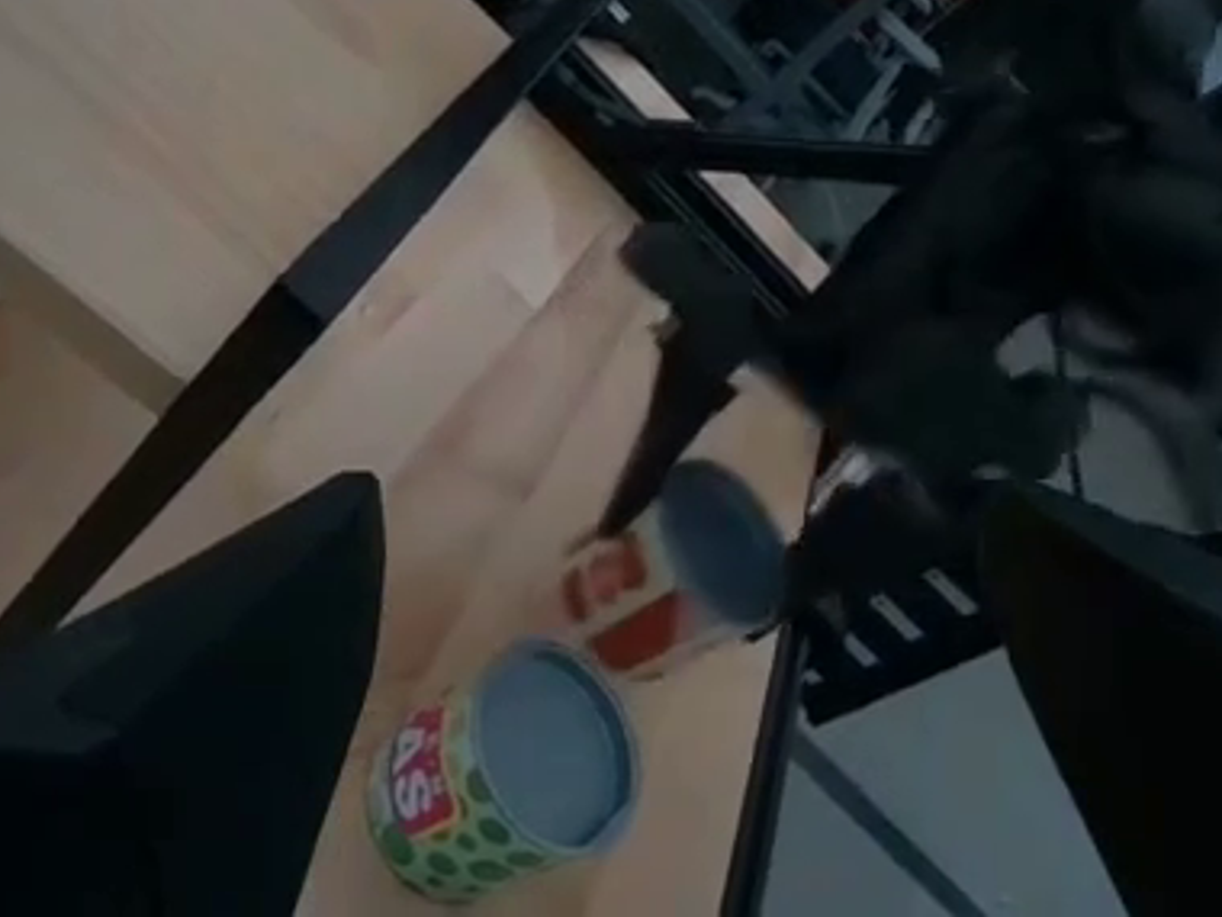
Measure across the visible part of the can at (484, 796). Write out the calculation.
Real size ≈ 8.4 cm
Edge pixels: (388, 859), (623, 707)
Apparent size = √((623 - 388)² + (859 - 707)²) = 280 px
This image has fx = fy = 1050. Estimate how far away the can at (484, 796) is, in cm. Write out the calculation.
Depth = focal length · real size / apparent size = 1050 · 8.4 / 280 = 31.5 cm
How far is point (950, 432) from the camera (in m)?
0.314
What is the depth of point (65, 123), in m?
0.193
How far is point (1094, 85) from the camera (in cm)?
33.3
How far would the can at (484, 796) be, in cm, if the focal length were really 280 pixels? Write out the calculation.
Depth = focal length · real size / apparent size = 280 · 8.4 / 280 = 8.4 cm
